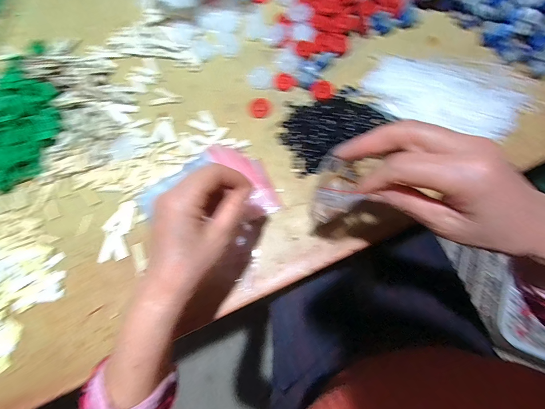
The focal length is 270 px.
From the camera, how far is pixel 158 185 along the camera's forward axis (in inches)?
14.42

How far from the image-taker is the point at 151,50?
0.443m

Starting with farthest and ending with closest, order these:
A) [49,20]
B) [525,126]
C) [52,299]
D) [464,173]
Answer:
[49,20], [525,126], [52,299], [464,173]

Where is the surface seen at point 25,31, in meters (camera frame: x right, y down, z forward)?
(-0.426, -0.299, 0.474)

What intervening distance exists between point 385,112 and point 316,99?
0.099m

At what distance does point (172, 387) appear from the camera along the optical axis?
0.256m

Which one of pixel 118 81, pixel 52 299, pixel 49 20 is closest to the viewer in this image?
pixel 52 299

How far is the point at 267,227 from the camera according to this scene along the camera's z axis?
355 millimetres

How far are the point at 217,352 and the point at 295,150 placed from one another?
0.855 metres

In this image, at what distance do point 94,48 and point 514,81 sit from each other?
2.135 ft

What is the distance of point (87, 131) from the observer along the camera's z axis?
40.0 cm

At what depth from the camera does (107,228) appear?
36.3 centimetres

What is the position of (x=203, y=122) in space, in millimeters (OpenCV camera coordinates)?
(-102, -121, 405)

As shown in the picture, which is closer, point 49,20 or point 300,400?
point 300,400

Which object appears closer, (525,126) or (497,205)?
(497,205)

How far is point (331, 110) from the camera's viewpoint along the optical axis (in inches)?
15.28

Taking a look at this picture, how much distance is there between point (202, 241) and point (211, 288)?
129 millimetres

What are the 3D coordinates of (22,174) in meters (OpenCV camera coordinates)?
(-0.351, -0.043, 0.386)

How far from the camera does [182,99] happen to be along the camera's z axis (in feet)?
1.382

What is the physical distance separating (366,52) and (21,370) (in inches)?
24.44

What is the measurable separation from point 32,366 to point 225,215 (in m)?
0.303

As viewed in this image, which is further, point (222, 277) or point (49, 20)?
point (49, 20)

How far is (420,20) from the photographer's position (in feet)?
1.434
